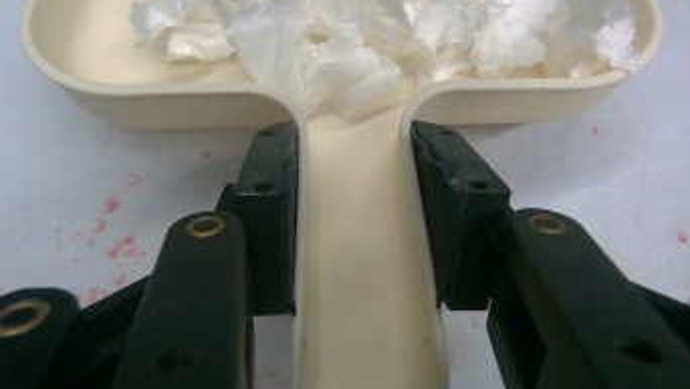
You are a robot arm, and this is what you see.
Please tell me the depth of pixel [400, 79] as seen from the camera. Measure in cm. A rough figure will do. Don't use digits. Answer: eleven centimetres
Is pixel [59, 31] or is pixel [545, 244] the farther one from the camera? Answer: pixel [59, 31]
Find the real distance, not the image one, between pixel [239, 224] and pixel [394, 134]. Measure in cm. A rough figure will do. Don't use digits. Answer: five centimetres
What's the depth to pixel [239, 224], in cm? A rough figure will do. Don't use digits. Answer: seven centimetres
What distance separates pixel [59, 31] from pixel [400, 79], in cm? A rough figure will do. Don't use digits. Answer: nine centimetres
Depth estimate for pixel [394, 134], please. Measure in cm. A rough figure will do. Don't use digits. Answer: ten centimetres
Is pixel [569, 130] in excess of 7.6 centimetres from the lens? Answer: yes
